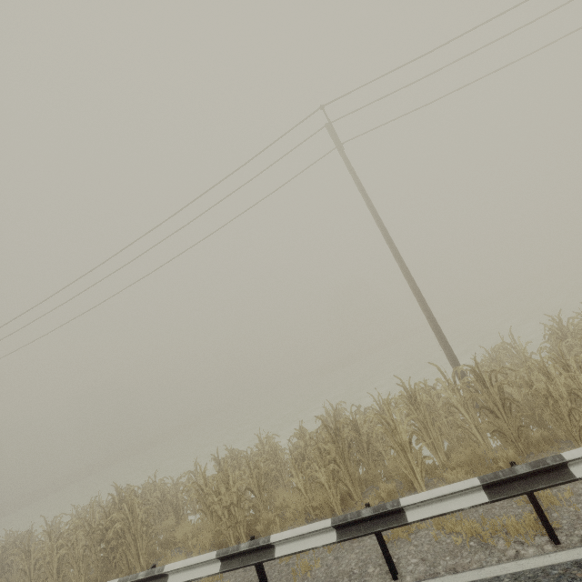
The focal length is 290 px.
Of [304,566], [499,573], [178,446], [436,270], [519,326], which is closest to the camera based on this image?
[499,573]

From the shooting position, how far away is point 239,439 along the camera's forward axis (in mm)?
25969

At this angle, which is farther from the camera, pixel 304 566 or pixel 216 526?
pixel 216 526

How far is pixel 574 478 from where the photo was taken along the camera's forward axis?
132 inches

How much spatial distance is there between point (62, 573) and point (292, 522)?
20.9ft

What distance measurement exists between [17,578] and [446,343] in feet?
48.6

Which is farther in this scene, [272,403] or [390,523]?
[272,403]

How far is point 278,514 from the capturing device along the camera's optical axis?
6.80m

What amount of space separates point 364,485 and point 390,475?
697 millimetres

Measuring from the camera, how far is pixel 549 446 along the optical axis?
17.6 ft

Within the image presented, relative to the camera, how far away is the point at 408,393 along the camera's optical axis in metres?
7.00

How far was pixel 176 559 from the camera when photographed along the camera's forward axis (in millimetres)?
6316

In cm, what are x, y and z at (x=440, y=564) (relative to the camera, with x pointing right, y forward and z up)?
(201, 392, -368)

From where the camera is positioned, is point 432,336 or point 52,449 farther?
point 52,449

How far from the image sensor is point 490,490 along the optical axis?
143 inches

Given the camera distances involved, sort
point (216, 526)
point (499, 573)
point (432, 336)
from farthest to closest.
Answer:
point (432, 336) > point (216, 526) > point (499, 573)
